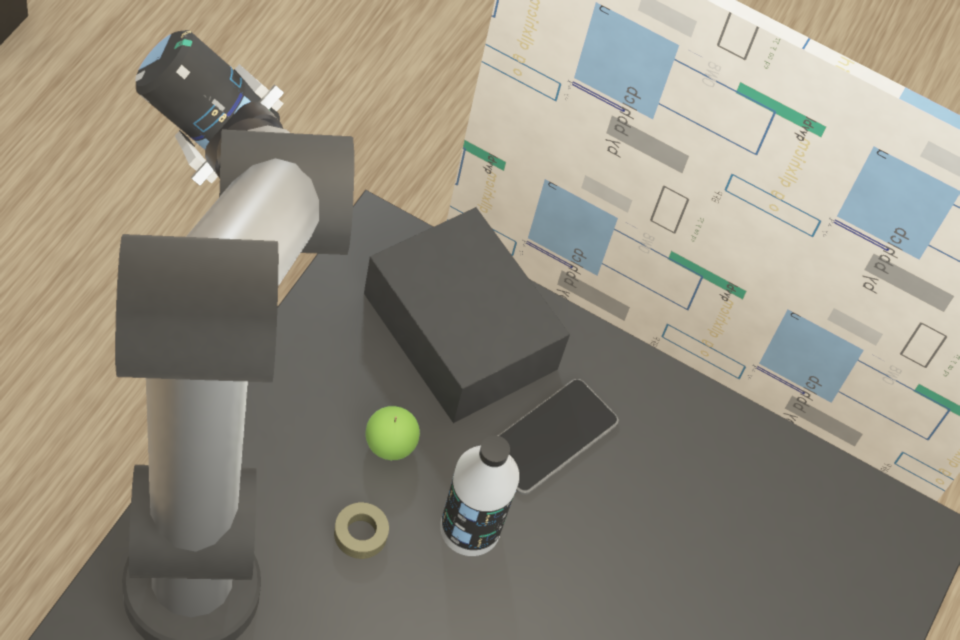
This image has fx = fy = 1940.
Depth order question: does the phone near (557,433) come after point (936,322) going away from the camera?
no

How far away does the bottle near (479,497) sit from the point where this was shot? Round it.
2.0 m

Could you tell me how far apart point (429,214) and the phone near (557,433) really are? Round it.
1.1 m

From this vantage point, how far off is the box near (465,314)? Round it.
2.2 m

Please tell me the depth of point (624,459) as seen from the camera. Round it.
2.2 m

